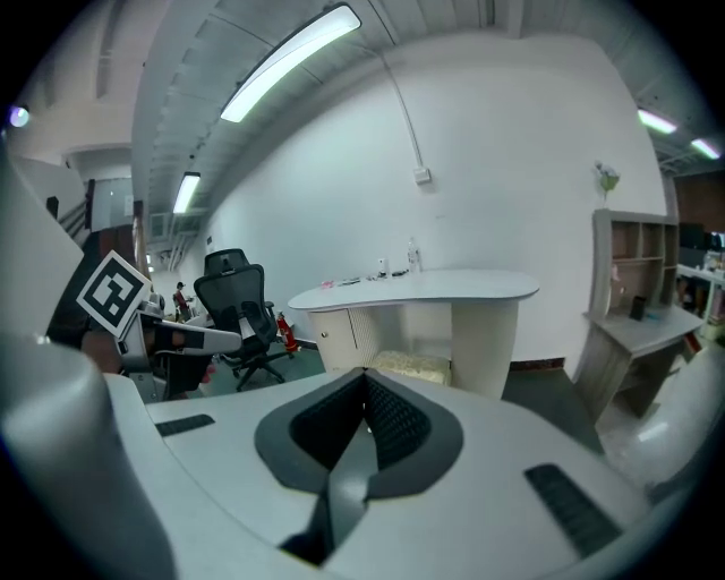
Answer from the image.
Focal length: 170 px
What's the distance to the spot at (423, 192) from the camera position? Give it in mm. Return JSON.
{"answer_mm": 885}
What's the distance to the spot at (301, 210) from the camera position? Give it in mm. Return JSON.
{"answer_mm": 1309}
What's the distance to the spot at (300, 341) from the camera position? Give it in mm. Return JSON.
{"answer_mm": 1747}
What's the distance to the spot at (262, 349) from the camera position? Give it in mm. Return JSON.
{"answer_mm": 1153}
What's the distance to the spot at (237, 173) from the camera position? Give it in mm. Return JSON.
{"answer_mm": 1666}
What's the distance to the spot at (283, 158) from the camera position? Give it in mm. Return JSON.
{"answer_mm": 1274}
